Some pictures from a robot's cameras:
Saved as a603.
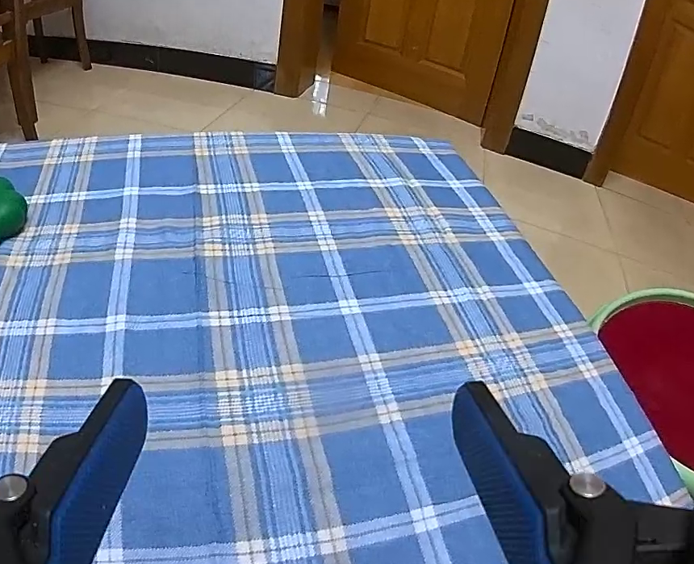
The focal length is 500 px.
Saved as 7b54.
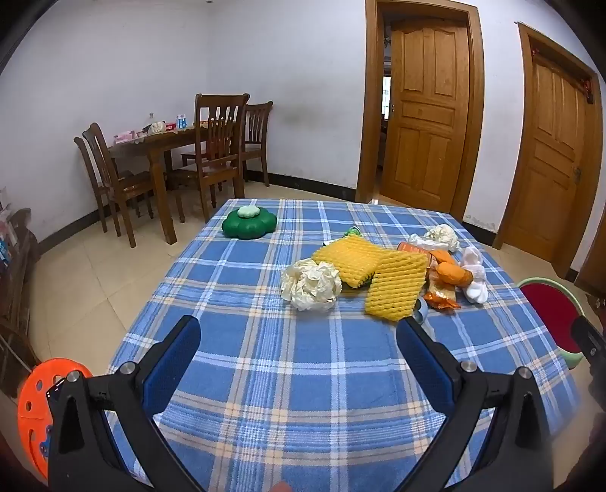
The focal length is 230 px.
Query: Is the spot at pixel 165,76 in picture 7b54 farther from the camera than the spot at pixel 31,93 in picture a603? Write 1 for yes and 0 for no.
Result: 1
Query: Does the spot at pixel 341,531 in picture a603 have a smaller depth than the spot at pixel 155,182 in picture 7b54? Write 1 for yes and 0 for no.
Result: 1
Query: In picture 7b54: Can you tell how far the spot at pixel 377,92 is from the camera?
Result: 5.1 feet.
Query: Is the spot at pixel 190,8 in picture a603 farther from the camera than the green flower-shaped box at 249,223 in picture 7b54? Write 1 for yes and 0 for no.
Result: 1
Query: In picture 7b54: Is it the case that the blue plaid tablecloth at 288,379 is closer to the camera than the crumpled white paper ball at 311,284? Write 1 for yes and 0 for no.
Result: 1
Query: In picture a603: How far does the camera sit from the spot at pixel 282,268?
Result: 1.1 feet.
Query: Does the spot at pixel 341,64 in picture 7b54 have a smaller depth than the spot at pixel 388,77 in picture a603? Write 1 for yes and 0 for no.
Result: 1
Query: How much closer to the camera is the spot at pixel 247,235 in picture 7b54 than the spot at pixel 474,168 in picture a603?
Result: 4.5 feet.
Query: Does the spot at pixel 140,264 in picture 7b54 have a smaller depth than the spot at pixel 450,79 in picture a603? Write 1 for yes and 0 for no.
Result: 1
